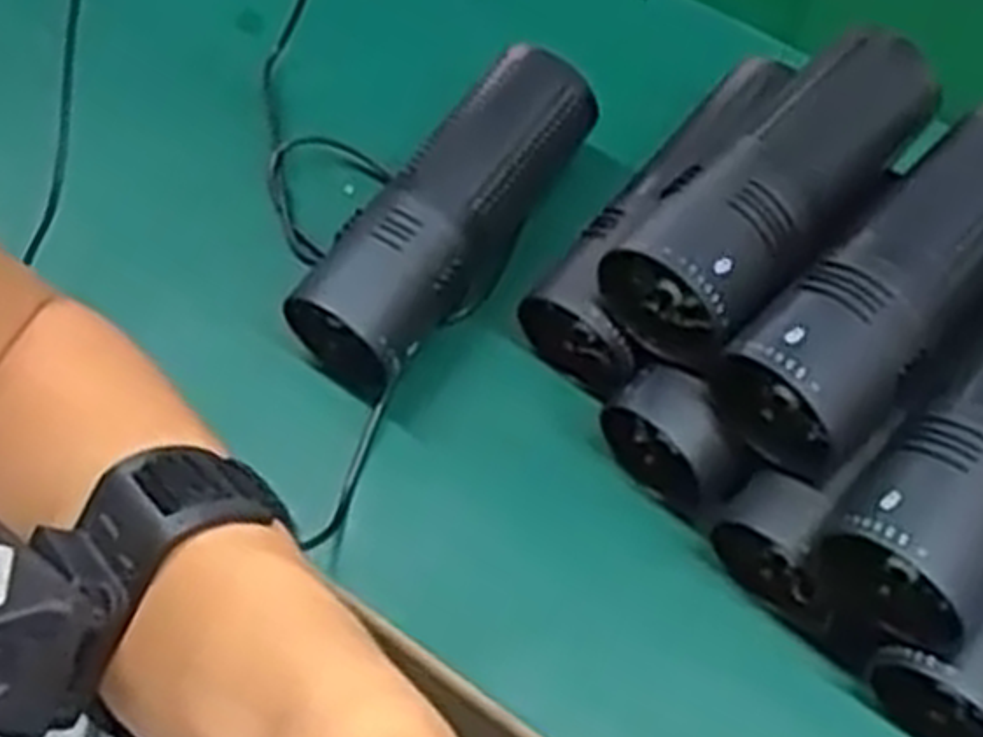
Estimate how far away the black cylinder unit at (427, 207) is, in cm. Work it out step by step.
Edges: (584, 78), (319, 364)
True span ≈ 16.9 cm
Span in the image = √((584 - 319)² + (364 - 78)²) = 390 px
Focal length ≈ 1380 px
Distance from the camera = focal length × true span / span in the image = 1380 × 16.9 / 390 = 59.8 cm
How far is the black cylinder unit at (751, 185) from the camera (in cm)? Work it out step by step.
Edges: (916, 46), (632, 338)
True span ≈ 16.0 cm
Span in the image = √((916 - 632)² + (338 - 46)²) = 407 px
Distance from the camera = focal length × true span / span in the image = 1380 × 16.0 / 407 = 54.3 cm
